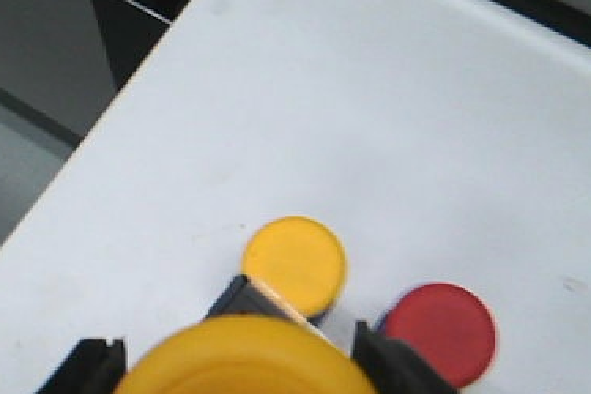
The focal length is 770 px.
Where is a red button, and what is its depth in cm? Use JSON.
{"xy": [440, 319], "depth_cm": 26.7}
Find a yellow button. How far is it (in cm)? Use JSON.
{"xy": [295, 256], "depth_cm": 27.4}
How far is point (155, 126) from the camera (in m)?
0.375
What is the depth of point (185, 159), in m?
0.369
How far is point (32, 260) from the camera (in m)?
0.352
